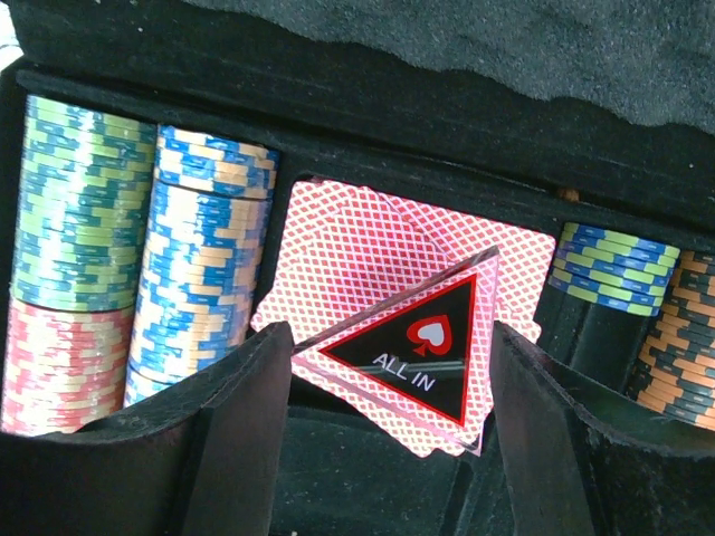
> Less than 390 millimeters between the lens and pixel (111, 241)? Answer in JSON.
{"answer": true}
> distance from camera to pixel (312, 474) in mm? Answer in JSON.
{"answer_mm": 216}
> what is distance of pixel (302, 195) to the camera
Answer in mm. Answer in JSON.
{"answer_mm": 176}
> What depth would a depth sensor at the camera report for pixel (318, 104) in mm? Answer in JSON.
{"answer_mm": 161}
